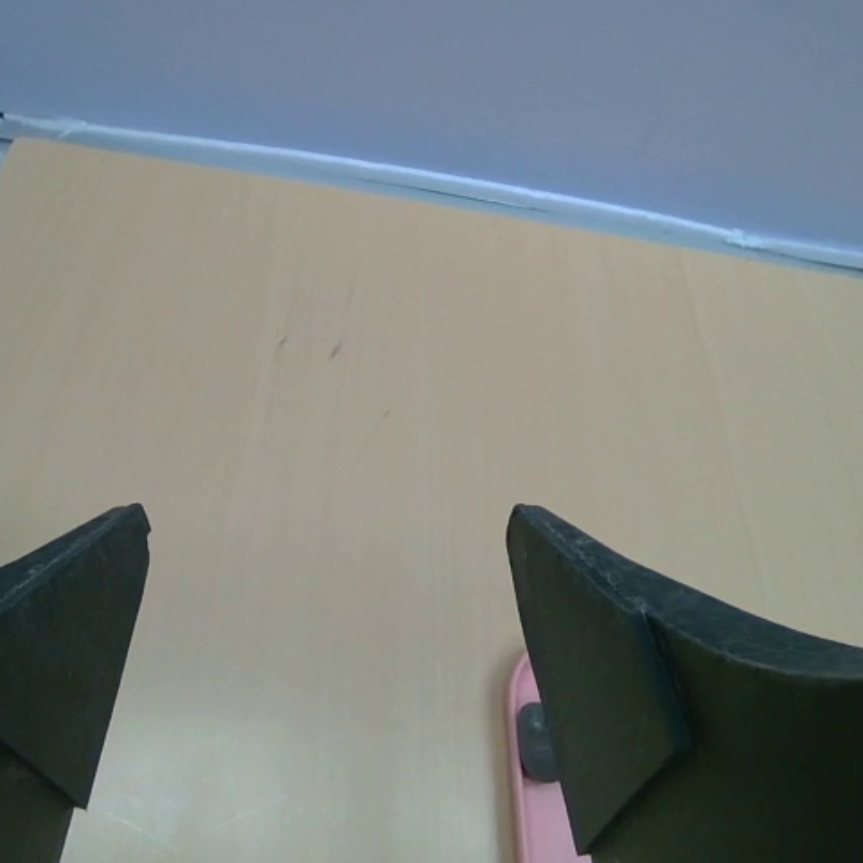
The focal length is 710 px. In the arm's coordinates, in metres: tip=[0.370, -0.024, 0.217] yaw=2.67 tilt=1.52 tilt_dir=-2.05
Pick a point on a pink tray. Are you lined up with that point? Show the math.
Pink tray: at (540, 826)
Spot straight below the gripper: (286, 743)
Gap right in the picture ≈ 0.111 m
Gap up in the picture ≈ -0.032 m
Picture right, in the arm's axes = (cos(yaw), sin(yaw)) = (cos(2.67), sin(2.67)) = (-0.891, 0.454)
Picture up, in the arm's axes = (-sin(yaw), cos(yaw)) = (-0.454, -0.891)
Move = gap right × picture right + gap up × picture up = 0.111 × (-0.891, 0.454) + (-0.032) × (-0.454, -0.891) = (-0.084, 0.079) m
Goal = tip + move = (0.370, -0.024) + (-0.084, 0.079) = (0.286, 0.055) m
Length of the move = √((-0.084)² + 0.079²) = 0.115 m
Lined up (within 0.02 m)? 0.115 ≥ 0.02, so no
